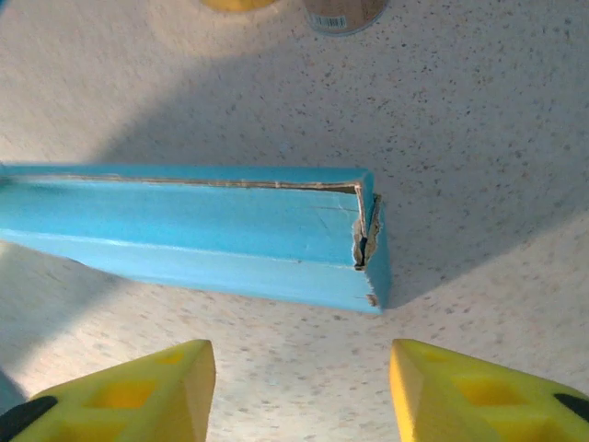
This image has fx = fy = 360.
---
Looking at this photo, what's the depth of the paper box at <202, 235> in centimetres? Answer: It's 13.4 centimetres away.
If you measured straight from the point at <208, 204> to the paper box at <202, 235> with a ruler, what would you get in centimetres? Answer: It comes to 1.1 centimetres.
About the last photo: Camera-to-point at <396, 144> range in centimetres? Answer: About 26.3 centimetres from the camera.
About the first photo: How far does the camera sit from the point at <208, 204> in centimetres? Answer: I'd say 13.4 centimetres.
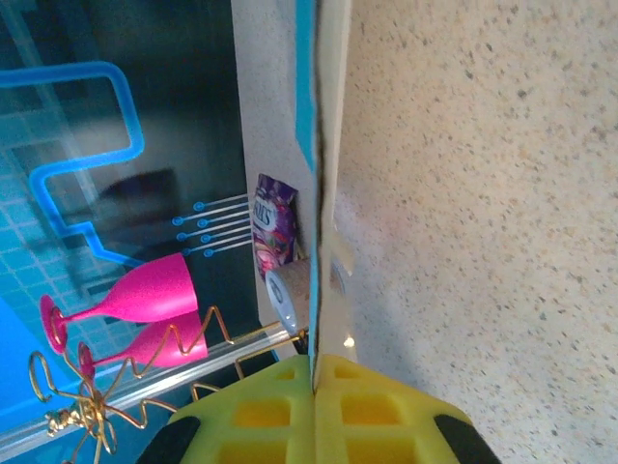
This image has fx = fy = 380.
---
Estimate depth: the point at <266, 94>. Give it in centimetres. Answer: It's 44.2 centimetres away.
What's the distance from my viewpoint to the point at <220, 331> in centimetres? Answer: It's 88.2 centimetres away.
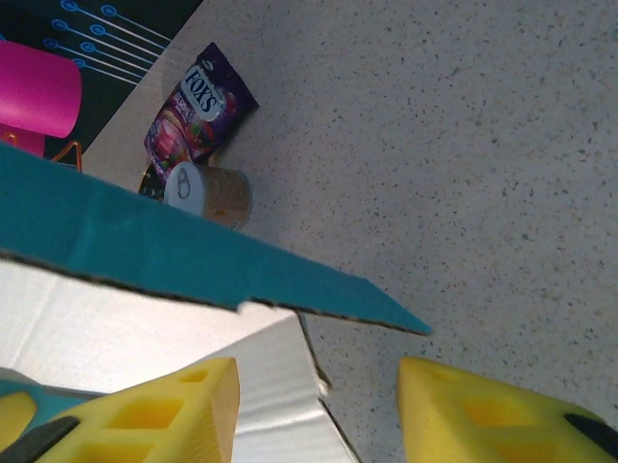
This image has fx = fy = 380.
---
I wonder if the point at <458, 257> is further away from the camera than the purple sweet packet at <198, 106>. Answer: no
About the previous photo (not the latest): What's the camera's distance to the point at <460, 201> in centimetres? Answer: Roughly 22.1 centimetres from the viewpoint.
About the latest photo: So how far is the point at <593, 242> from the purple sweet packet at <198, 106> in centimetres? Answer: approx 38.8 centimetres
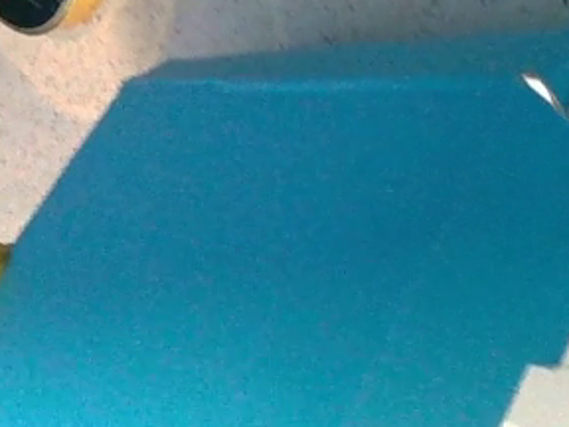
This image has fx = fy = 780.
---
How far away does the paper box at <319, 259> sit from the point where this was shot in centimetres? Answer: Roughly 14.5 centimetres from the viewpoint.
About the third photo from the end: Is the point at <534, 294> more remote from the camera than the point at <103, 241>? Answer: no
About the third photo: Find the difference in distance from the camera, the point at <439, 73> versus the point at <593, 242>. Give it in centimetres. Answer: Looks like 6.5 centimetres.
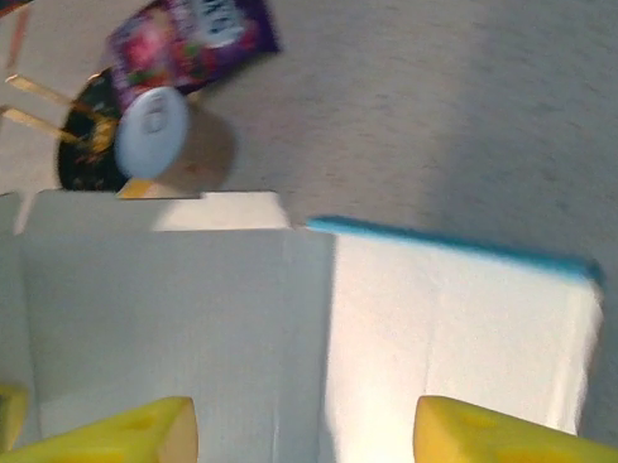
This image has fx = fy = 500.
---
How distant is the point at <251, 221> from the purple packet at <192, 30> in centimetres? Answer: It's about 25.2 centimetres.
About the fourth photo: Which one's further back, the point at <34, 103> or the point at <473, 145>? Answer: It's the point at <34, 103>.
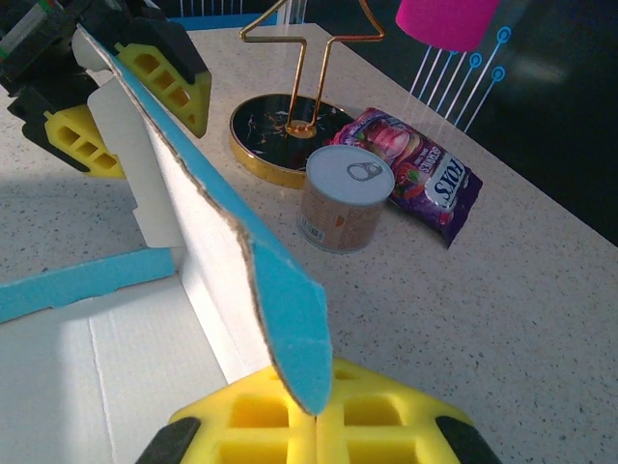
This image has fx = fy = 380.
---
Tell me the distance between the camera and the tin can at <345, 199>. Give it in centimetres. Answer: It's about 29.6 centimetres away.
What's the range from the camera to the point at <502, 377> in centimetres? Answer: Its depth is about 28.5 centimetres.
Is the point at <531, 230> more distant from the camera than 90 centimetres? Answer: no
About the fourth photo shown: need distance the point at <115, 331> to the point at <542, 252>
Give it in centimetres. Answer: About 10.7 centimetres, straight-line.
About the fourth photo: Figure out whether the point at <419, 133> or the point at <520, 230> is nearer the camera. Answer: It's the point at <520, 230>.
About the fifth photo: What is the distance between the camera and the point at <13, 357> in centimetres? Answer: It's about 22.5 centimetres away.
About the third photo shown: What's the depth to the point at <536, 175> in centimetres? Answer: About 24.0 centimetres.
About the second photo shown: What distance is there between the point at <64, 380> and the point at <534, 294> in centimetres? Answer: Straight line: 85.1 centimetres.
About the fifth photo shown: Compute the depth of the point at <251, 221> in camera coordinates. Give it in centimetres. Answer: Somewhere near 24.7 centimetres.
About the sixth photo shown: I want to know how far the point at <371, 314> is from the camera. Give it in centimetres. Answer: Depth: 30.2 centimetres.
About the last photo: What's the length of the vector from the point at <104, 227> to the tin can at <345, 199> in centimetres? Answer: The distance is about 19.9 centimetres.
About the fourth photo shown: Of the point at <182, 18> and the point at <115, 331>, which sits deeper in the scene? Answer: The point at <182, 18> is deeper.
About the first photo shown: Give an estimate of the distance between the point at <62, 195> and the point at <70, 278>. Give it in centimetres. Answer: Looks like 19.3 centimetres.
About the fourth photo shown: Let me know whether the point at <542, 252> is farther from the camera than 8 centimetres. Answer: yes
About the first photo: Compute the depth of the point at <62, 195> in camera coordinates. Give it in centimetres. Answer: The point at <62, 195> sits about 15.9 centimetres away.
